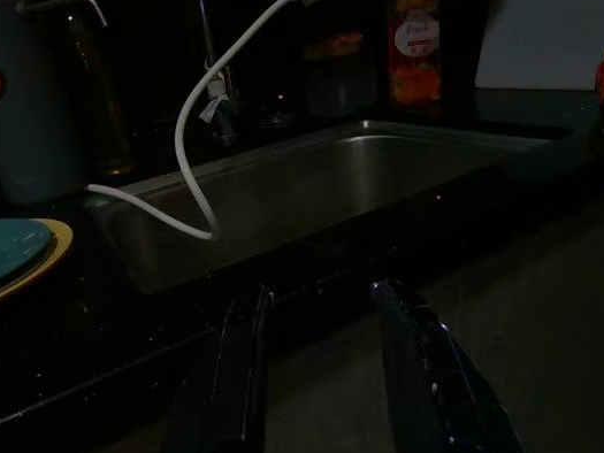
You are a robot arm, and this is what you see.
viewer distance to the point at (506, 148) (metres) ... 0.637
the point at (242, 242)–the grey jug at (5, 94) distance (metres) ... 0.385
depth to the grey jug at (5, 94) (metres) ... 0.538
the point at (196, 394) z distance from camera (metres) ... 0.071
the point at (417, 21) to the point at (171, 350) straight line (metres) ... 0.717
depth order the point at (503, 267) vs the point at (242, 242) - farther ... point at (242, 242)
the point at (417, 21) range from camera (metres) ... 0.787
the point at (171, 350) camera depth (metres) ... 0.266
